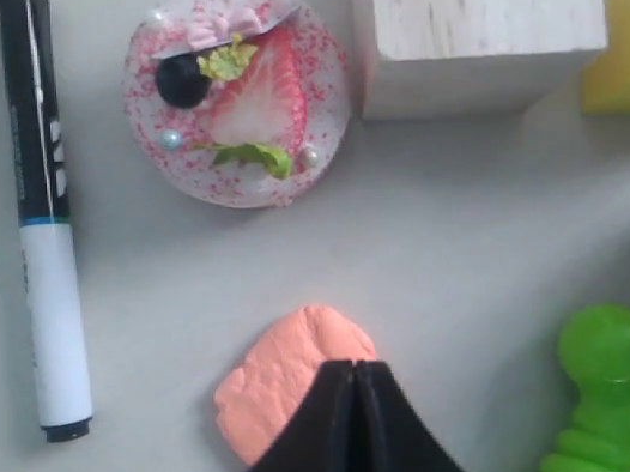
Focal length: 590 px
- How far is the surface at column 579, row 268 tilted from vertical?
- around 90°
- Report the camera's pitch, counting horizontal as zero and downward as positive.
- around 87°
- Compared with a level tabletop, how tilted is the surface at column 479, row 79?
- around 89°
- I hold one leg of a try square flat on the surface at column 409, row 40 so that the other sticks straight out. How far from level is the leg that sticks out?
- around 88°
